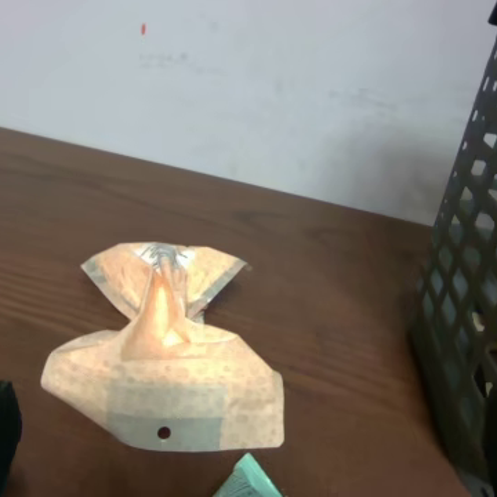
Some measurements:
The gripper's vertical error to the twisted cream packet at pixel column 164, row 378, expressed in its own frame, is 11 centimeters down.
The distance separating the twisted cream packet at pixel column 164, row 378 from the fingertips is 17 centimeters.
